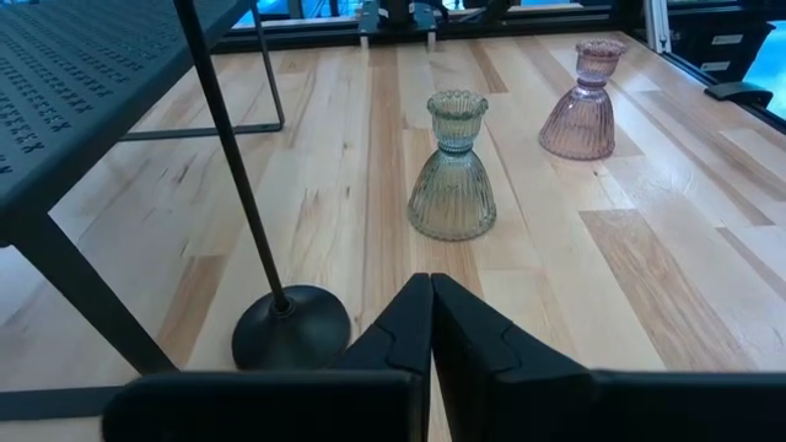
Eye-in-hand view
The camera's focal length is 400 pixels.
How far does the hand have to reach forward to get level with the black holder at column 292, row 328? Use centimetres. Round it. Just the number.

10

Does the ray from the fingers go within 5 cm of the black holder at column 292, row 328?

No

